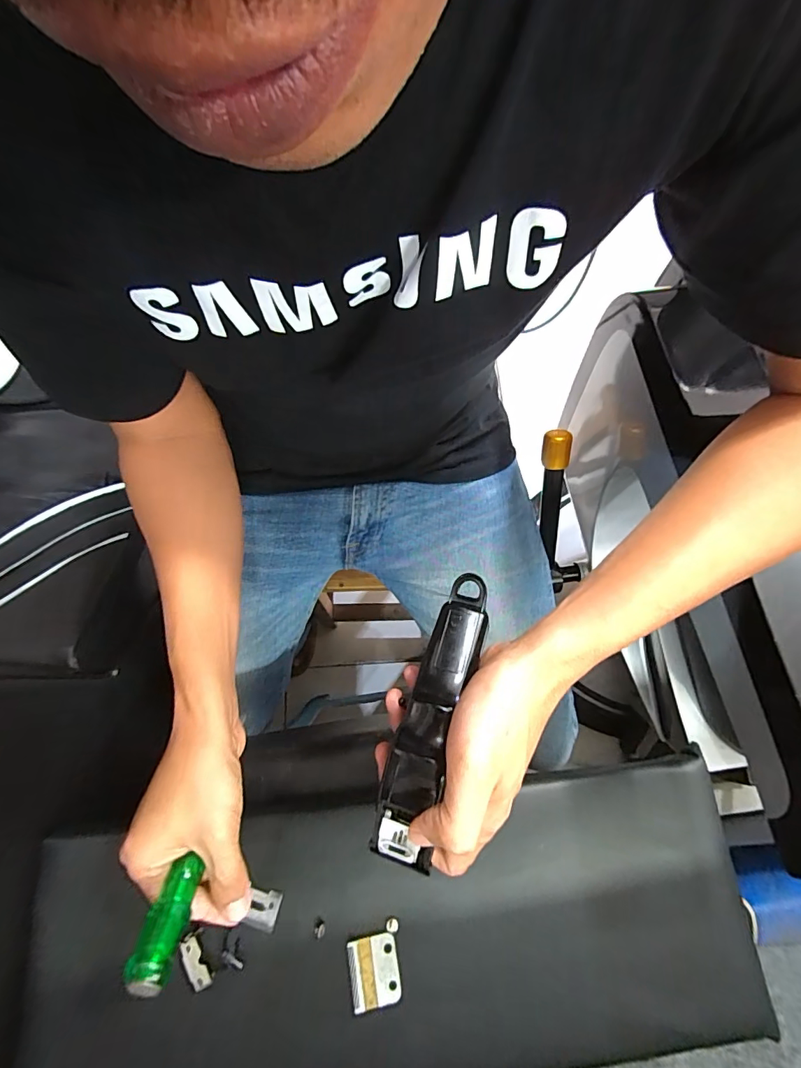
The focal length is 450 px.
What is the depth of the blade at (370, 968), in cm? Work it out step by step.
Opposite edges: (370, 935), (378, 1010)
Physical size ≈ 6.1 cm
Size in pixels = √((378 − 370)² + (1010 − 935)²) = 75 px
Distance = focal length × physical size ÷ size in pixels = 450 × 6.1 ÷ 75 = 36.6 cm
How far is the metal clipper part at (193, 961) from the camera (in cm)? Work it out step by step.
Opposite edges: (184, 936), (205, 990)
Physical size ≈ 4.5 cm
Size in pixels = √((205 − 184)² + (990 − 936)²) = 58 px
Distance = focal length × physical size ÷ size in pixels = 450 × 4.5 ÷ 58 = 34.9 cm
